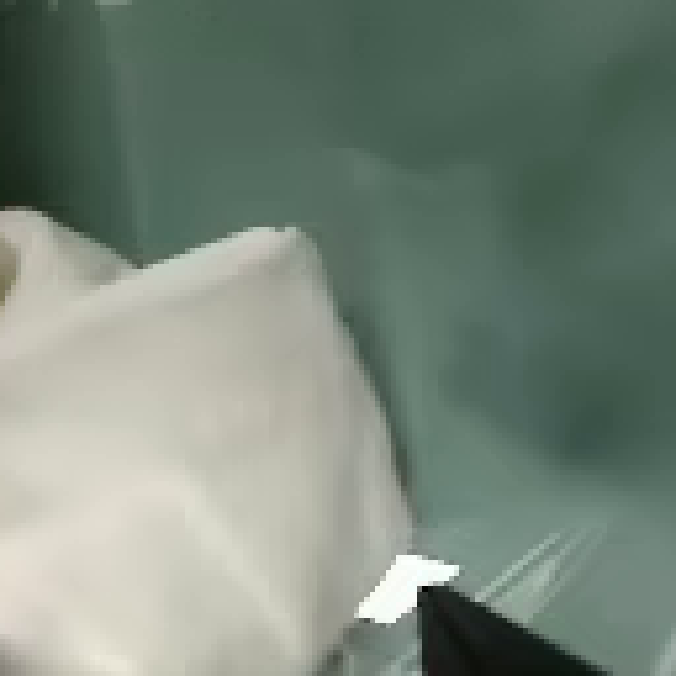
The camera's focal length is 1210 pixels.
depth of the surface at column 161, row 176
20.3 centimeters

What's the depth to the surface at column 340, row 456?
19.0 centimeters

what is distance of the surface at column 92, row 472 to the camera
19.0 centimeters

The surface at column 367, row 546 — depth?
19.4 centimeters

From the camera, how far is the surface at column 530, row 588?
18.1 centimeters

What is the distance between the surface at column 340, row 456 and the surface at column 367, row 546, measured point to point?
1.6 centimeters

From the camera, how far is the surface at column 646, row 282?
15.7 centimeters

If I'm looking through this camera, how far away is the surface at column 303, row 409?
18.7 centimeters

